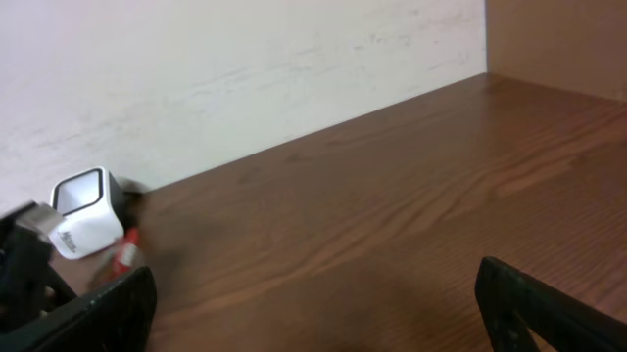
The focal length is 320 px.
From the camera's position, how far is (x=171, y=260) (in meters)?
0.396

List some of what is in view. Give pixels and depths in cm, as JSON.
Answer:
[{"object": "packet", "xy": [124, 251], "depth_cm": 42.9}, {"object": "scanner", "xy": [84, 215], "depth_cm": 42.5}]

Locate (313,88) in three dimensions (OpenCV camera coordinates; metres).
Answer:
(0.006, -0.152, 0.559)

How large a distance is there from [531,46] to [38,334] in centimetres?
68.4

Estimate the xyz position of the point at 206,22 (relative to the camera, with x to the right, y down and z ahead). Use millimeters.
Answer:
(-157, -229, 474)

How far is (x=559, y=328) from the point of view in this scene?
0.210 feet

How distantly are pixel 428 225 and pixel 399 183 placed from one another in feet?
0.286

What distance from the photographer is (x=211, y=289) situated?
33.5 centimetres

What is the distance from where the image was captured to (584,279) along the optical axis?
0.795 ft

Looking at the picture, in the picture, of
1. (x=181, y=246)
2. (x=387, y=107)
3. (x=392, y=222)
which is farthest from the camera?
(x=387, y=107)

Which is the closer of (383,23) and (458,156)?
(458,156)

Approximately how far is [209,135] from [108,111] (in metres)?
0.156

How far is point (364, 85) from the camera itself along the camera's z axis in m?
0.580

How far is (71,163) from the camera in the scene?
0.521 m

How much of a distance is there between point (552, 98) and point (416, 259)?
0.395 meters

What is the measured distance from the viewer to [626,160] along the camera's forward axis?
33.9cm

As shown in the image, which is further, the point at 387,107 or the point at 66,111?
the point at 387,107

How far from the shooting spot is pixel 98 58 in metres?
0.463
